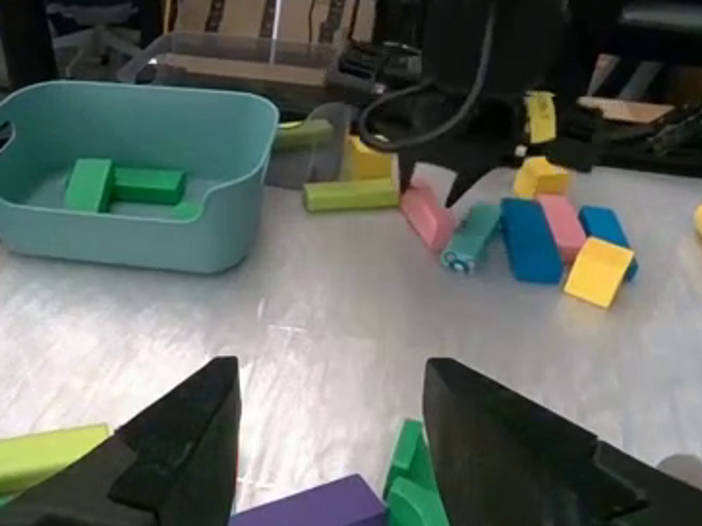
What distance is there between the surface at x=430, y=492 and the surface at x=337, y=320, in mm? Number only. 148
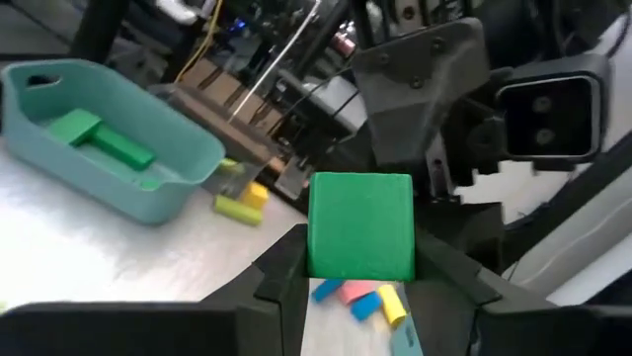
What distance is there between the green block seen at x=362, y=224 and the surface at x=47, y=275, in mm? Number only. 295
